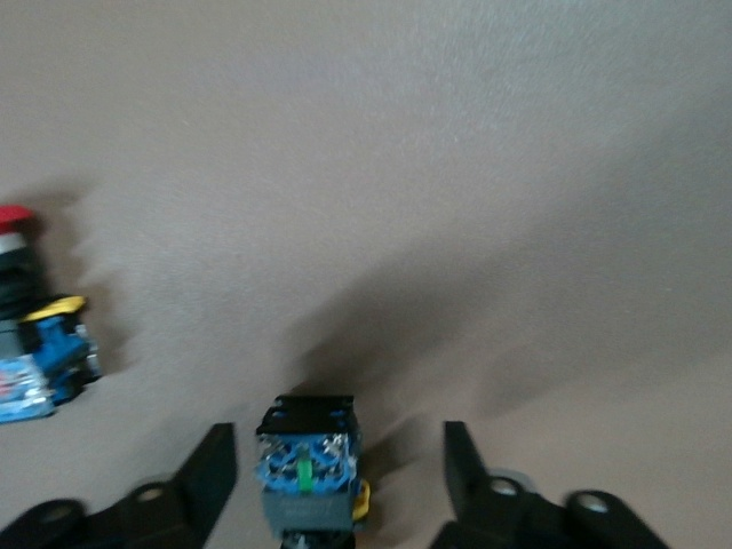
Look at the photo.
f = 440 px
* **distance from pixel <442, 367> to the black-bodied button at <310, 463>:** 6.0 centimetres
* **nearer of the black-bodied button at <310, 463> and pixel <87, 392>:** the black-bodied button at <310, 463>
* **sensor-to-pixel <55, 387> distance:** 15.6 centimetres
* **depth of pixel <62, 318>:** 16.3 centimetres
